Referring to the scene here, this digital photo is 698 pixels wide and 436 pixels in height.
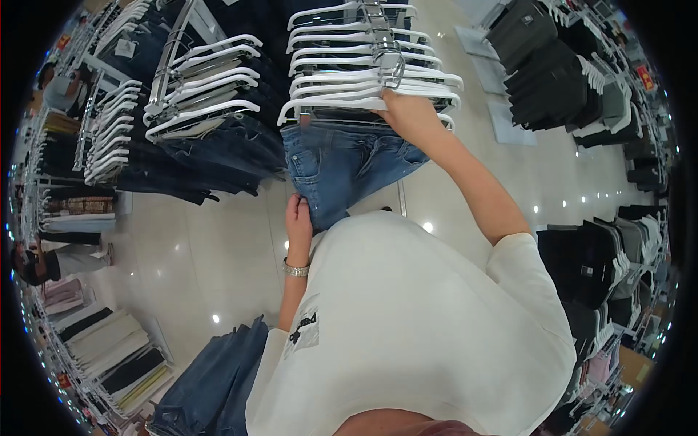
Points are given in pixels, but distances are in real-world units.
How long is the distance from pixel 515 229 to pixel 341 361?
13.90 inches

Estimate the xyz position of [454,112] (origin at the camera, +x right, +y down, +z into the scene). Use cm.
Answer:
(88.1, -84.8, 155.4)

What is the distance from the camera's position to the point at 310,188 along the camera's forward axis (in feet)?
1.49

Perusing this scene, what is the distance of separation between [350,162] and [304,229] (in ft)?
0.61

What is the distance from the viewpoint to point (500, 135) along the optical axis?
1534 millimetres

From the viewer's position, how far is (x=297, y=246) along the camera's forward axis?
46.3 centimetres

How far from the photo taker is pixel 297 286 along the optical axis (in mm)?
457

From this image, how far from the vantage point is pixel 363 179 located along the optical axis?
56.4 centimetres

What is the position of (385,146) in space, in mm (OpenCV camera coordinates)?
(80, -145, 454)

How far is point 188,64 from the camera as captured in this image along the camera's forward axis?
14.11 inches

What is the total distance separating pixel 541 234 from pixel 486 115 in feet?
3.62

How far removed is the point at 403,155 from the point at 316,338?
422 mm

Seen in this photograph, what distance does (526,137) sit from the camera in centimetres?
155.9

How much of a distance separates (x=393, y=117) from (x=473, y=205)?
21.4cm

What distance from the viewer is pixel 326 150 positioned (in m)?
0.45

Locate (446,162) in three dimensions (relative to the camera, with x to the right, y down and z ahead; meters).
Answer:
(0.169, -0.088, 0.349)

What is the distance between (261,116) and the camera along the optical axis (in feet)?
1.76

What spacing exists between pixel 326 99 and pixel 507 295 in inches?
16.65
